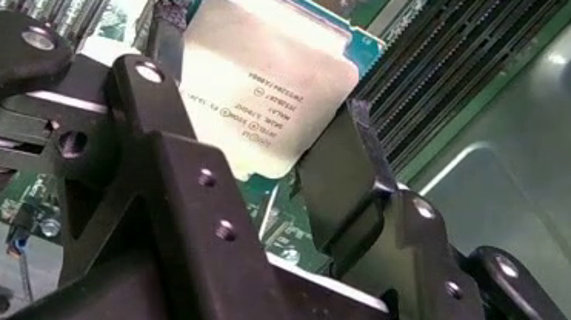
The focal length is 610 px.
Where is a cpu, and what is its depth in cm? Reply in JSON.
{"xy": [291, 116], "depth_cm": 15.2}
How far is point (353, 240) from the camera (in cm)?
12.8
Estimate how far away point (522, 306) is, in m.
0.109
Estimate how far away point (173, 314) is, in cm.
7.2
